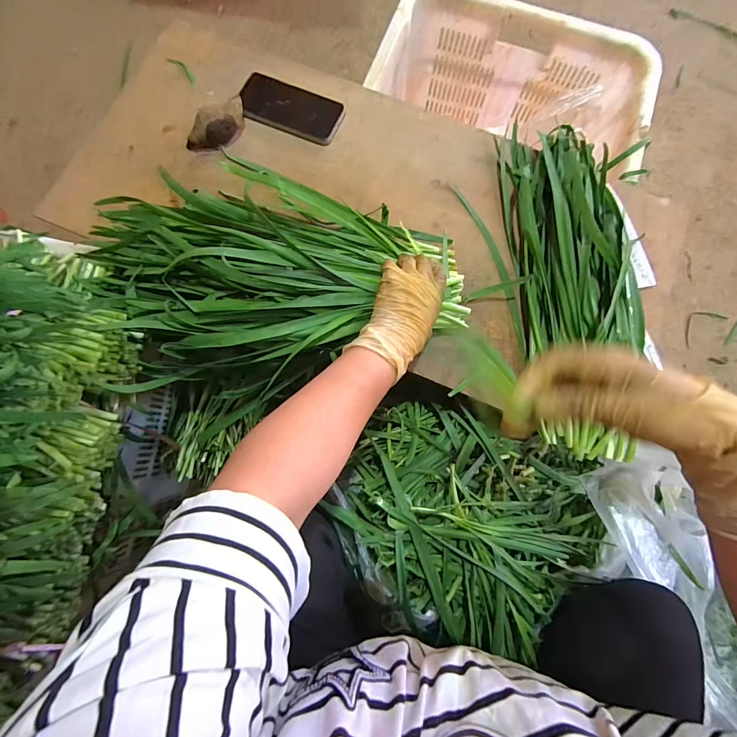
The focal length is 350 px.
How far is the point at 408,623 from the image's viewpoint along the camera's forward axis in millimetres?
427

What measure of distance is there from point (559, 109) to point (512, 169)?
31.0 centimetres

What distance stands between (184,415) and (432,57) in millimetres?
867

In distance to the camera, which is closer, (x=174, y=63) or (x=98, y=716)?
(x=98, y=716)

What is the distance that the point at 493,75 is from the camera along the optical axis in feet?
2.406

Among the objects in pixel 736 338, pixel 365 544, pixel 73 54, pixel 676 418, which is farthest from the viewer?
pixel 73 54

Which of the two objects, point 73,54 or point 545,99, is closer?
point 545,99

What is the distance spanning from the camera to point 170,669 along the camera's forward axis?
0.467 ft

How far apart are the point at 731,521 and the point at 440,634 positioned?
1.079ft

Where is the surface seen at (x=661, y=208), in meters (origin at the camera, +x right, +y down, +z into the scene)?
(0.432, -0.236, 0.521)

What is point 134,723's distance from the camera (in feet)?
0.425

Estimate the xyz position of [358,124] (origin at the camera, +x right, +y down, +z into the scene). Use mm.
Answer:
(-16, -379, 548)

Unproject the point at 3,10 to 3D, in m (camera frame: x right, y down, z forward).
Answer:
(-1.066, -1.044, 1.031)

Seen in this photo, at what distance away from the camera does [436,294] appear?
16.22 inches

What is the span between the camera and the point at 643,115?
1.904 ft

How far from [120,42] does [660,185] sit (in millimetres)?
1549

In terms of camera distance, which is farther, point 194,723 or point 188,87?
point 188,87

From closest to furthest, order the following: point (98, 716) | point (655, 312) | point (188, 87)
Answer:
1. point (98, 716)
2. point (655, 312)
3. point (188, 87)

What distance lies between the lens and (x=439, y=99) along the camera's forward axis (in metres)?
0.807

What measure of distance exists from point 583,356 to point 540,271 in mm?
278

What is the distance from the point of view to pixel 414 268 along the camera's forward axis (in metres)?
0.410

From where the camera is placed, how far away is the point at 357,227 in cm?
45.5

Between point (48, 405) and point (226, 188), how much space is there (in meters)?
0.372
